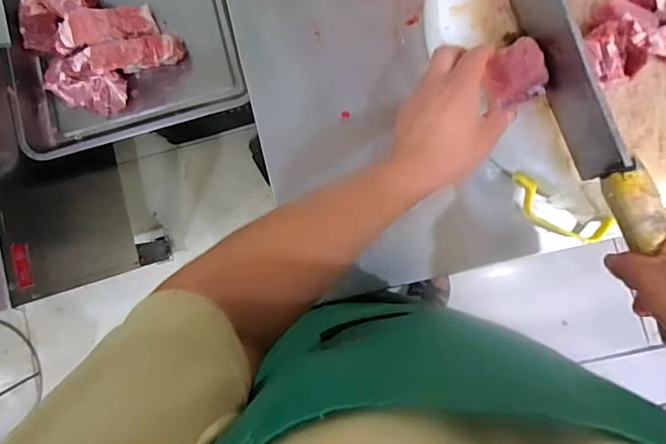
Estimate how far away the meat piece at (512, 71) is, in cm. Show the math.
Edge pixels: (485, 91), (544, 56)
True size ≈ 6.5 cm
Apparent size = sqrt((544 - 485)^2 + (91 - 56)^2) = 69 px
Focal length ≈ 460 px
Depth = focal length * true size / apparent size = 460 * 6.5 / 69 = 43.3 cm
